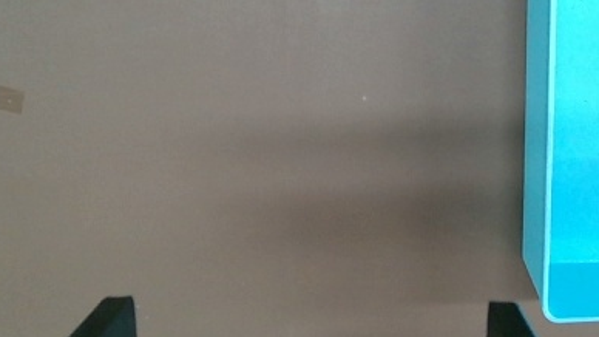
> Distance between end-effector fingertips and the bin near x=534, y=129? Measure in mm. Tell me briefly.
The bin near x=534, y=129 is 425 millimetres away.
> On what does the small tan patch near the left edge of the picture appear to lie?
The small tan patch is on the plain greyish-brown surface.
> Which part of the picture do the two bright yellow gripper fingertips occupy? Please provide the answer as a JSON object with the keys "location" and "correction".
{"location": "bottom edge", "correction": "The gripper fingertips are black, not bright yellow."}
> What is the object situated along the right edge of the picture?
A blue bin
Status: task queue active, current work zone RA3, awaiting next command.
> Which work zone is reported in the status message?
RA3
